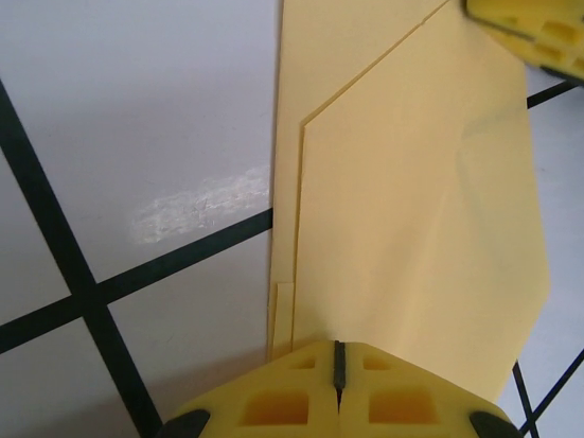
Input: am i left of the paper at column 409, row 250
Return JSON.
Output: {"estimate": true}
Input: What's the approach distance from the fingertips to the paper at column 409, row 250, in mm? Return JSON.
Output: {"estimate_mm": 26}
